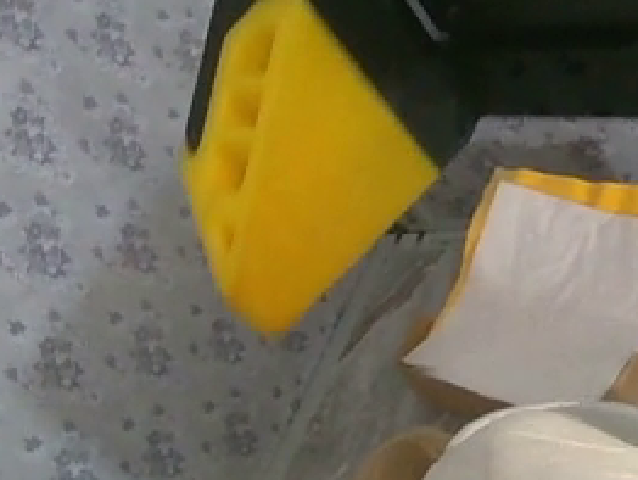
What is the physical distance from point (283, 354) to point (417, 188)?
2.490ft

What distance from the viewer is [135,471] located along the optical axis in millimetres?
821

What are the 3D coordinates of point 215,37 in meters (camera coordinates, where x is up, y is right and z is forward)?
(0.041, -0.020, 0.198)

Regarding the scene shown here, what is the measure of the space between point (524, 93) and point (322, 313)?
807 millimetres

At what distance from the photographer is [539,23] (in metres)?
0.19

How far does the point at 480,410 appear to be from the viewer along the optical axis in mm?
782

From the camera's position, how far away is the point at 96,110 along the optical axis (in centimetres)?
81.0

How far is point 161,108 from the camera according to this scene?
861 millimetres

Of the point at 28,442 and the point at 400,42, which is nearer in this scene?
the point at 400,42

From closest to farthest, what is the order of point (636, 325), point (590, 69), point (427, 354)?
point (590, 69), point (636, 325), point (427, 354)

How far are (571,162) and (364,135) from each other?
0.78 meters

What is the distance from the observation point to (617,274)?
768mm

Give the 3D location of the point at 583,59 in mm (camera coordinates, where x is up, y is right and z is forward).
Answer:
(38, 55, 193)

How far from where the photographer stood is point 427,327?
2.874ft

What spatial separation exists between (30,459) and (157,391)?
123 millimetres

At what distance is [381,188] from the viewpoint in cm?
20.7

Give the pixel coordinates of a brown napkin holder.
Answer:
(551, 296)

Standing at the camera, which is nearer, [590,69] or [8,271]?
[590,69]
